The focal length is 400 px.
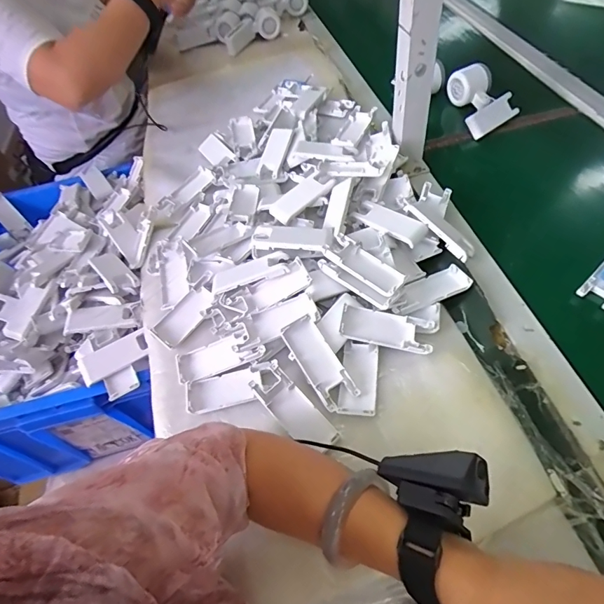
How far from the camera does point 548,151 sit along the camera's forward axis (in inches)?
24.76

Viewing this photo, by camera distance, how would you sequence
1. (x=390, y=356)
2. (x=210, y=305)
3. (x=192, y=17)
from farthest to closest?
(x=192, y=17) → (x=210, y=305) → (x=390, y=356)

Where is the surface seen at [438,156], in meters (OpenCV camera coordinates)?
(0.223, -0.237, 0.653)

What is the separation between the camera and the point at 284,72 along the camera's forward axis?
33.98 inches

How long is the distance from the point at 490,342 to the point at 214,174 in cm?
48.2

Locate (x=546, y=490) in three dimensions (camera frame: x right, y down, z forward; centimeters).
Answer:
(21.8, 16.8, 35.7)

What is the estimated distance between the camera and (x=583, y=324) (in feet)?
1.57

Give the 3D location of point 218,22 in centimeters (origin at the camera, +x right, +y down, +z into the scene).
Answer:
(-20.3, -68.0, 97.3)

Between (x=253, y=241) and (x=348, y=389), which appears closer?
(x=348, y=389)

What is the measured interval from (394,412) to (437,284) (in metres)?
0.17

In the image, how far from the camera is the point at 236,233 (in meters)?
0.56

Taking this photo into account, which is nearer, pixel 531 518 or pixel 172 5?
pixel 531 518

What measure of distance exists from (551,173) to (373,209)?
0.29 meters

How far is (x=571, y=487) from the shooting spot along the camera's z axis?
360 mm

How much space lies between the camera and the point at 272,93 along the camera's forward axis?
0.81 m

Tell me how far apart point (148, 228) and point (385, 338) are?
0.39m

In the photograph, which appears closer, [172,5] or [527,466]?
[527,466]

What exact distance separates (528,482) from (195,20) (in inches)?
46.94

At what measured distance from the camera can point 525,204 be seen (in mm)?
565

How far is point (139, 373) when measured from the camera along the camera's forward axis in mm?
531

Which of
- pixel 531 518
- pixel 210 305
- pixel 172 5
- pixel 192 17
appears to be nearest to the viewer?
pixel 531 518

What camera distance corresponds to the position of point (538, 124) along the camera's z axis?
2.211 ft

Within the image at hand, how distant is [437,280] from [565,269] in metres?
0.17
